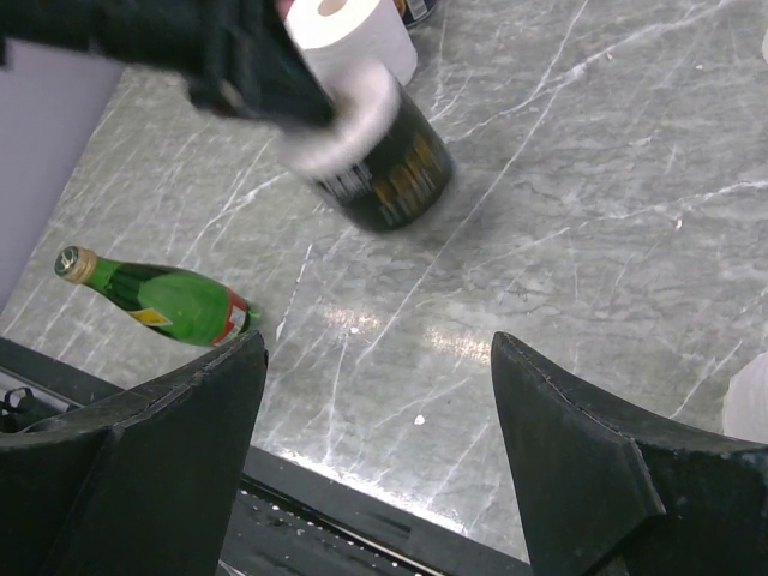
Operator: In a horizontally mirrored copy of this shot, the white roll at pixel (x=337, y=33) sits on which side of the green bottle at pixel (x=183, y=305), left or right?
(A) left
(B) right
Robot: A
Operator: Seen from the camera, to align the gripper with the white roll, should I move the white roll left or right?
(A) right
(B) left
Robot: A
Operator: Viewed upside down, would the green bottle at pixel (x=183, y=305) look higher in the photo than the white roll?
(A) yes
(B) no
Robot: A
